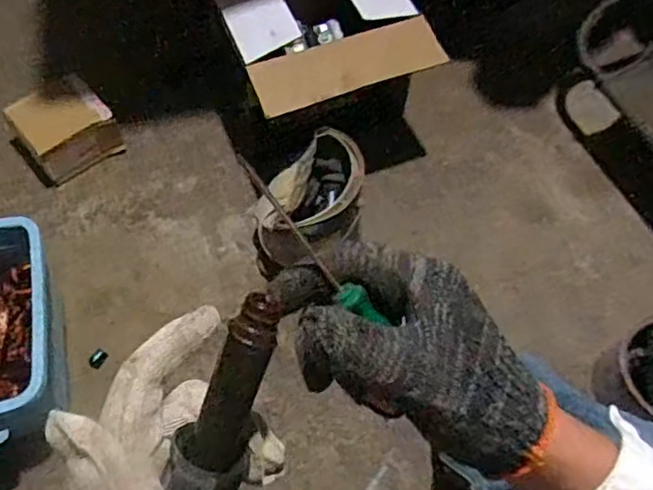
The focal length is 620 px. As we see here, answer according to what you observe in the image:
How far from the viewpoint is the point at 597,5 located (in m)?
1.046

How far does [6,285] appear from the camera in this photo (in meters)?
0.830

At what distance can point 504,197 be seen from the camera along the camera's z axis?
96.9cm

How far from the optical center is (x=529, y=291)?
91.5 centimetres

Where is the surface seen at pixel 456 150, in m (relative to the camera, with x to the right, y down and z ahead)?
(0.205, -0.150, 1.008)

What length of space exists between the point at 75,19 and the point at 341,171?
1.750 ft

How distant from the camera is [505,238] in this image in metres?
0.939

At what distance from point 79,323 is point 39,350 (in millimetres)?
180

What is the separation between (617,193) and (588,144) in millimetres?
90

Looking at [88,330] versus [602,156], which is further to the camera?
[602,156]

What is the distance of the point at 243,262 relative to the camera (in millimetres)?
944

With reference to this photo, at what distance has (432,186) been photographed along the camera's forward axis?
0.996 meters

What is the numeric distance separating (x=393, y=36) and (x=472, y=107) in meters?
0.225

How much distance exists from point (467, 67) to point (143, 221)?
59.2cm

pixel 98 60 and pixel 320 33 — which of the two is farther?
pixel 98 60

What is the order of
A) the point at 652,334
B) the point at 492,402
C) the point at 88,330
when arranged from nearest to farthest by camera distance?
the point at 492,402, the point at 652,334, the point at 88,330

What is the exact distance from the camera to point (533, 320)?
902mm

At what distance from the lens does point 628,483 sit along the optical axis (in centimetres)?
27.8

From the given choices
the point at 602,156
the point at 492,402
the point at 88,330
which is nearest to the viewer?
the point at 492,402

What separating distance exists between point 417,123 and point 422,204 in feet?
0.453

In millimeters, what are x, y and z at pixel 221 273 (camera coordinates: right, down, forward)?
(-161, 43, 938)

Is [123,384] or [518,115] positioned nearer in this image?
[123,384]

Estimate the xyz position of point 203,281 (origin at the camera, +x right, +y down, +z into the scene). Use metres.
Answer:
(-0.186, 0.055, 0.932)
